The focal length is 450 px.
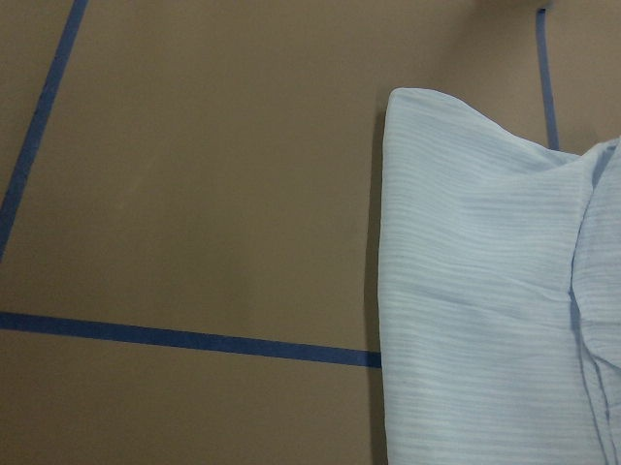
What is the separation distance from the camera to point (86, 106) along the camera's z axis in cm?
31.4

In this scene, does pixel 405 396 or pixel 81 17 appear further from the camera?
pixel 81 17

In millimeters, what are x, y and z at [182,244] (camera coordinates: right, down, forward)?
(-83, 6, 294)

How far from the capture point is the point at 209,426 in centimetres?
26.2

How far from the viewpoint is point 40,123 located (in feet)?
0.996

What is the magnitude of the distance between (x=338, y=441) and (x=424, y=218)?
16.3 centimetres

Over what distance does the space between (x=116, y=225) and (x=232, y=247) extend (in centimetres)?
7.5

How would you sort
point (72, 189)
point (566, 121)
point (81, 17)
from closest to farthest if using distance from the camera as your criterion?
point (72, 189) < point (81, 17) < point (566, 121)

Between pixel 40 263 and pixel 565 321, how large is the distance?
0.355 m

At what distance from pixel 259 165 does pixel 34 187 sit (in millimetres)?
146

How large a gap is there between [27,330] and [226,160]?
0.531 ft

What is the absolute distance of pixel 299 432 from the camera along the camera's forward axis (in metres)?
0.269

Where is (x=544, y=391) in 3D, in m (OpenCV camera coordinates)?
(0.156, 0.105, 0.301)

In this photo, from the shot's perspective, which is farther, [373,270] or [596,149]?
[596,149]

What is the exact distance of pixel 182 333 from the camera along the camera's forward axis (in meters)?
0.276

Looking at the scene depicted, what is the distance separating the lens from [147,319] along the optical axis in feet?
0.901

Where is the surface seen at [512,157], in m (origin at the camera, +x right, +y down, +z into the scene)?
(0.163, -0.063, 0.366)

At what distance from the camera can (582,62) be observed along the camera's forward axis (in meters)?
0.419

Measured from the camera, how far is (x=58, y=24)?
33.1cm

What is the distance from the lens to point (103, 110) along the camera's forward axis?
12.40 inches

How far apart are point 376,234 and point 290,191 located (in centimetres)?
6.9

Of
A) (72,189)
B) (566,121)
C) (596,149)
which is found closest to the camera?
(72,189)

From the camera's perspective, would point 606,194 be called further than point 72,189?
Yes
